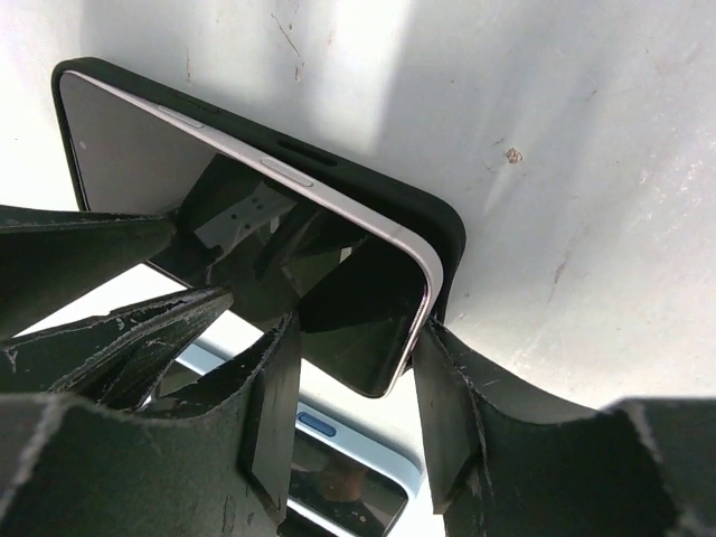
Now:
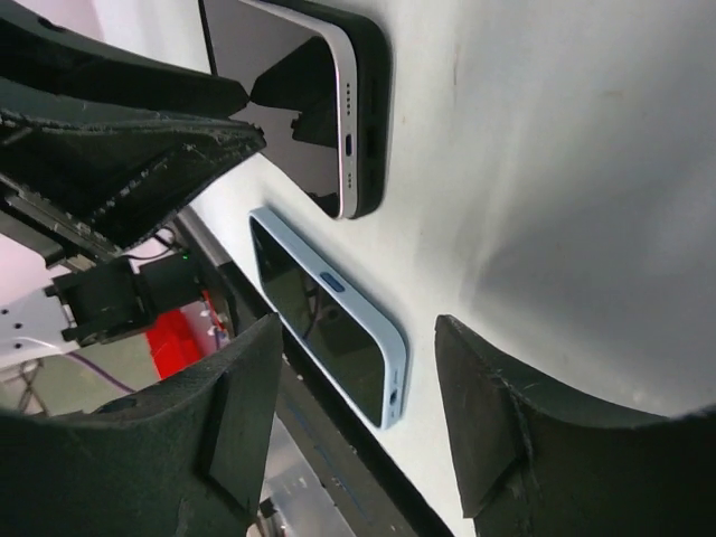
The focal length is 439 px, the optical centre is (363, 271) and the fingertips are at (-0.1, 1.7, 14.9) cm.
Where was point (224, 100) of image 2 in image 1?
[149, 243]
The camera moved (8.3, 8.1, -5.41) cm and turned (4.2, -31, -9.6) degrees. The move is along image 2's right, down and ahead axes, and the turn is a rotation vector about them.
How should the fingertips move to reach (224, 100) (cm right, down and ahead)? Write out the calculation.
In image 1: (149, 243)
Lens distortion: small
Without the rotation = (149, 243) rotated by (-4.2, 31, 9.6) degrees = (405, 264)
Disparity in x = 405 - 224 = 181 px
Pixels from centre = 405 - 363 = 42 px
Depth = (focal length · move right - pixels from centre · move ahead) / disparity = (439 · 8.3 - 42 · (-5.41)) / 181 = (3643.7 - (-227.22)) / 181 = 3870.92 / 181 = 21.4 cm
Right of the camera = (x - centre x) · depth / focal length = (224 - 363) · 21.4 / 439 = -6.8 cm
Down from the camera = (y - centre y) · depth / focal length = (100 - 271) · 21.4 / 439 = -8.3 cm
From the fingertips = (right, down, depth) - fingertips = (-6.8, -8.3, 21.4) - (-0.1, 1.7, 14.9) = (-6.7, -10.0, 6.5) cm
Is that point where the fingertips would close? no
